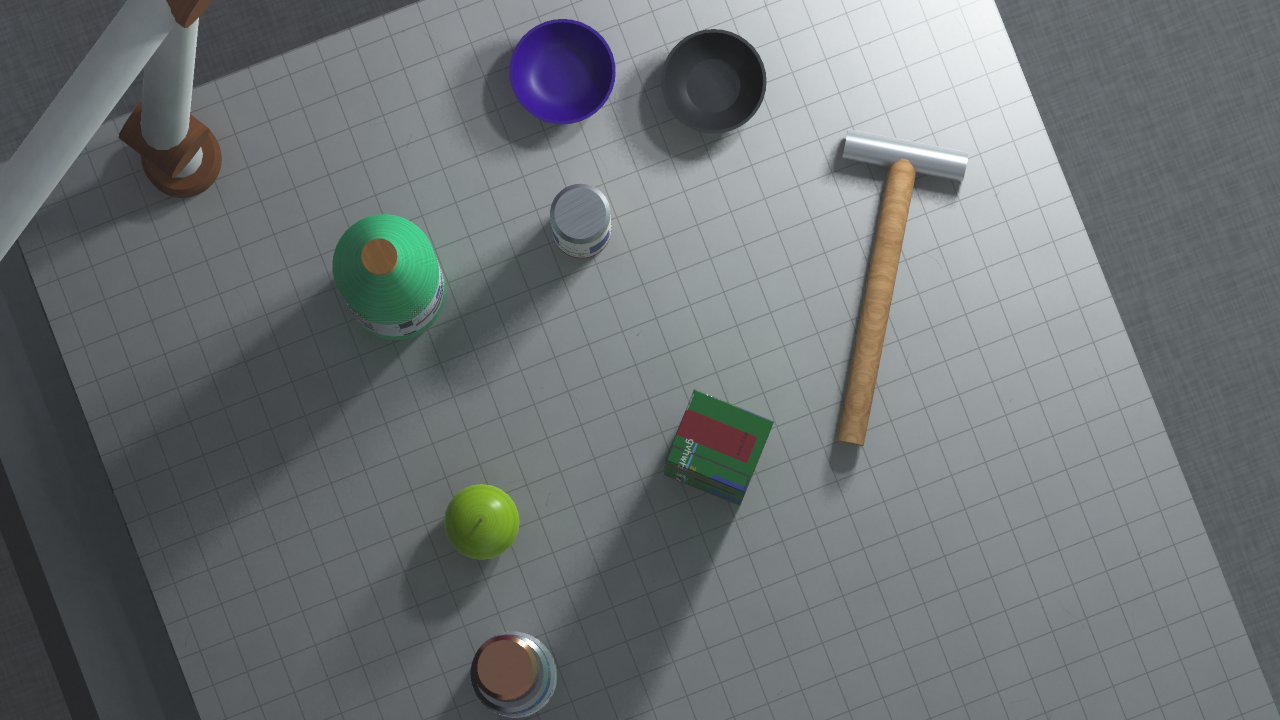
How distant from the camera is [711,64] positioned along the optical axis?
4.647 metres

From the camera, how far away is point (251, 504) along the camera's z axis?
181.85 inches

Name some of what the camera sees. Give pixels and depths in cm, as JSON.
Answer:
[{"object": "bottle", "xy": [389, 276], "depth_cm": 435.0}, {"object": "bowl", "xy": [713, 81], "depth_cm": 464.6}]

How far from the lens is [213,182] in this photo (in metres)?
4.636

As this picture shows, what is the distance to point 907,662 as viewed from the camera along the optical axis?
181.42 inches

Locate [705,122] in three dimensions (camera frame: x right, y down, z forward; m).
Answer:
(0.059, -0.213, 4.633)

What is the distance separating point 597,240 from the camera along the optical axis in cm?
452.1

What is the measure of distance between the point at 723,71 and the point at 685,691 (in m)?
0.557

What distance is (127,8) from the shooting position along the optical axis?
400.3 centimetres

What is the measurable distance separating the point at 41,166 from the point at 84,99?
0.202 ft

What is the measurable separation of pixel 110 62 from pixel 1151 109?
181.0cm

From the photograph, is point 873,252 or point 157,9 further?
point 873,252

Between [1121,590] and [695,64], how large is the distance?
1.988ft

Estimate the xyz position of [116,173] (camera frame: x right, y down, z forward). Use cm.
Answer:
(-47.0, -16.7, 464.3)

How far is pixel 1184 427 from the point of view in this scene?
5506 mm

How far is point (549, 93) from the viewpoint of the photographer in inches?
182.88

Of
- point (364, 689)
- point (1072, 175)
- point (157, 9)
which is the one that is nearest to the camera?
point (157, 9)

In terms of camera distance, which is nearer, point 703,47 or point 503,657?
point 503,657
